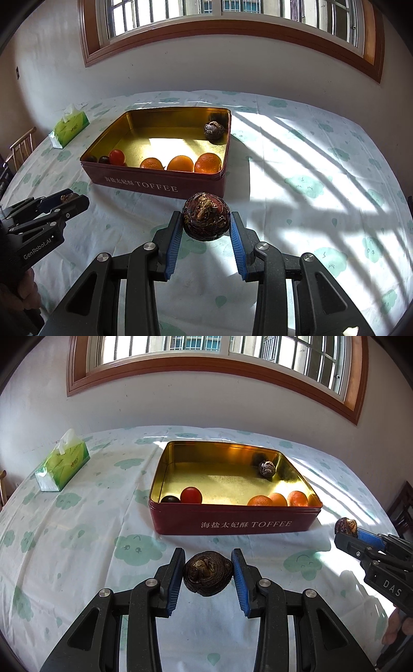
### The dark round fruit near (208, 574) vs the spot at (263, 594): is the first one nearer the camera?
no

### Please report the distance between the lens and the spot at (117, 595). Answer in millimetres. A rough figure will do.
68mm

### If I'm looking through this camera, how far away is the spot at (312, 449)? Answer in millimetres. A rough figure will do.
510mm

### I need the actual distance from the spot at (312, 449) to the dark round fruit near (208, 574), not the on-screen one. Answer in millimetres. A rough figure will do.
662mm

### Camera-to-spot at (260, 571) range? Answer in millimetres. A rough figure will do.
166mm

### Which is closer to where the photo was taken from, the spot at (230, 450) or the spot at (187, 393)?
the spot at (230, 450)

